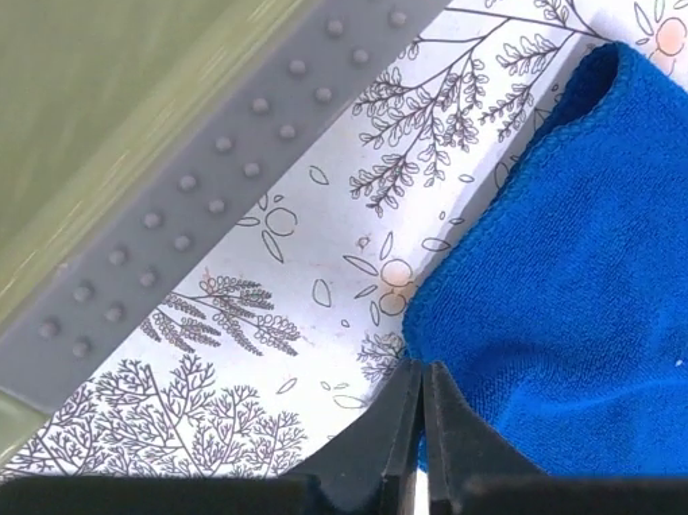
Input: How far must I translate sideways so my jaws align with the blue towel at pixel (657, 329)?
A. right by 3.2in
B. left by 3.2in
Output: A
Input: In the direction the gripper is pointing, how far off is the blue towel at pixel (657, 329)?
A. 1.6in
B. 0.9in
Output: A
